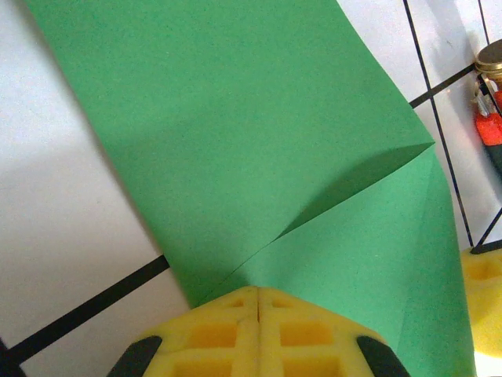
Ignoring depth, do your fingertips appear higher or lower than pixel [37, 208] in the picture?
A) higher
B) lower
B) lower
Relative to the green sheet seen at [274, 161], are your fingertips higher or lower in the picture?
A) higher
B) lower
B) lower
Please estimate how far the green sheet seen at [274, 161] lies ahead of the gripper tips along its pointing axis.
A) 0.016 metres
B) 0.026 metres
B) 0.026 metres
